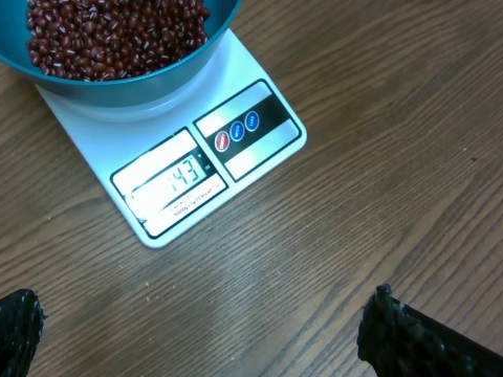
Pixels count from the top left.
- gripper advance to level with the white scale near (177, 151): 165 mm
- left or right from the jaws to the white scale: Left
